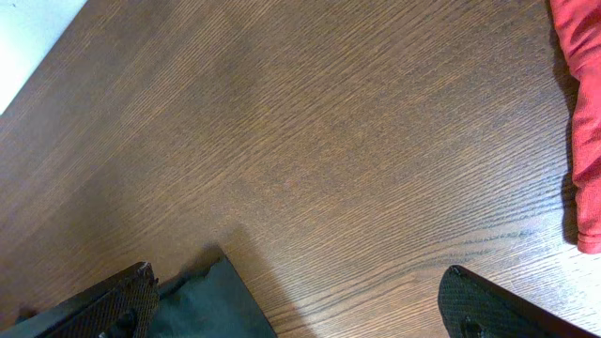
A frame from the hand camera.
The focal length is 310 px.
Q1. Give me the side offset to the cloth at pixel column 580, row 29, measured from the fingertips. (in cm) Format: JSON Count left as positive.
A1. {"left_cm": -18.5}

Q2. Would you say the end effector should go up or down, in its camera view, to point directly at the cloth at pixel column 580, row 29? Format: JSON
A2. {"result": "up"}

Q3. How far from the camera would you say the cloth at pixel column 580, row 29 is (cm)? Format: JSON
A3. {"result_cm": 19.9}

